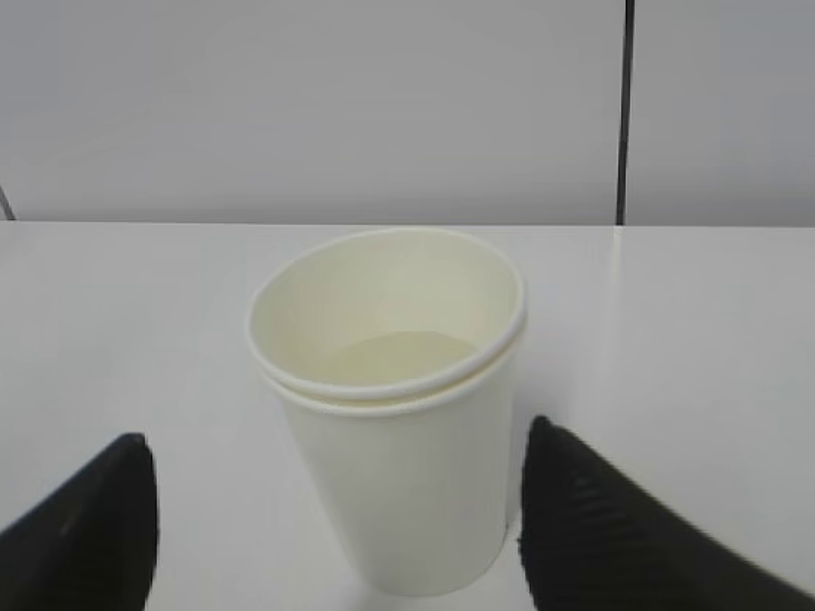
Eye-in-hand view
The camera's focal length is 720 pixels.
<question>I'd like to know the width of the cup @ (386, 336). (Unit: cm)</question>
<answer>5.9 cm</answer>
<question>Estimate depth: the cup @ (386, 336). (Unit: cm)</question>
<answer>22.9 cm</answer>
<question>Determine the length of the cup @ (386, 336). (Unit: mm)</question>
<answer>104 mm</answer>
